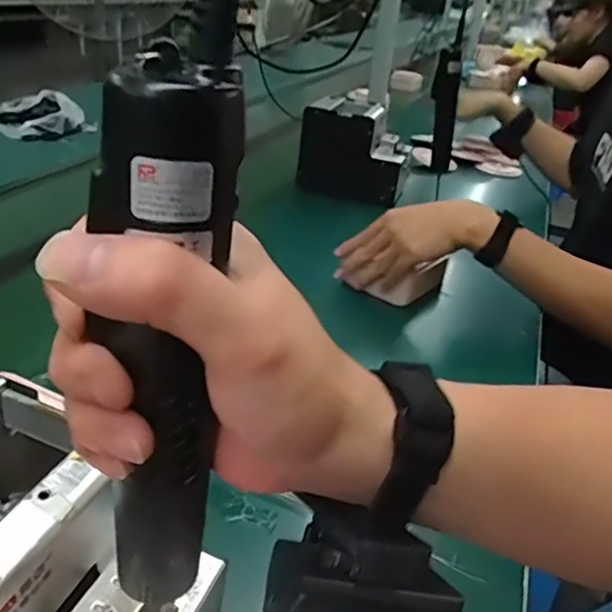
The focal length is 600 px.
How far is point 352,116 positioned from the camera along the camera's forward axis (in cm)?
101.1

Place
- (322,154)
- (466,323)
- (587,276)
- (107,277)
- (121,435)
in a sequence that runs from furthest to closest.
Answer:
(322,154) > (466,323) > (587,276) > (121,435) > (107,277)

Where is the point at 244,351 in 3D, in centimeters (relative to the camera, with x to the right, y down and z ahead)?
(-1.7, 1.2, 16.2)

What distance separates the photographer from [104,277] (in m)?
0.149

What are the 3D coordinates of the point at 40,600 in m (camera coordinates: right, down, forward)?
(-0.126, 0.140, 0.280)

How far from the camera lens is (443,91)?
1008 millimetres

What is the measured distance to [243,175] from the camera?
1.097 meters

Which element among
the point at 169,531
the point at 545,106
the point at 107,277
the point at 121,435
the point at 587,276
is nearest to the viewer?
the point at 107,277

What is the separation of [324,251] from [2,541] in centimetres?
85.4

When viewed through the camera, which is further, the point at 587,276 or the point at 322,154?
the point at 322,154

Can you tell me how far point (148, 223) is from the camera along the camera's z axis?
0.528 ft

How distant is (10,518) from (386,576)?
0.520 feet

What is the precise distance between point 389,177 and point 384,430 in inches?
34.50

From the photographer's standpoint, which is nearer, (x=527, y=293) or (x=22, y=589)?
(x=22, y=589)

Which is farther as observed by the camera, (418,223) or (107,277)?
(418,223)

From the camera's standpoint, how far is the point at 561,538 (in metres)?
0.256

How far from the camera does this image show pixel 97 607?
10.54 inches

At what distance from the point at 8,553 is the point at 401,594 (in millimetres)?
156

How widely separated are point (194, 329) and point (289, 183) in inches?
38.16

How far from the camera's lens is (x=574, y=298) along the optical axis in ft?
2.290

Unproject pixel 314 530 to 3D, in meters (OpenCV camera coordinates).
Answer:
(0.003, 0.087, 0.230)

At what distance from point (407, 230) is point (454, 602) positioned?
1.726 ft

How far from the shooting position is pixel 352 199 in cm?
107.1
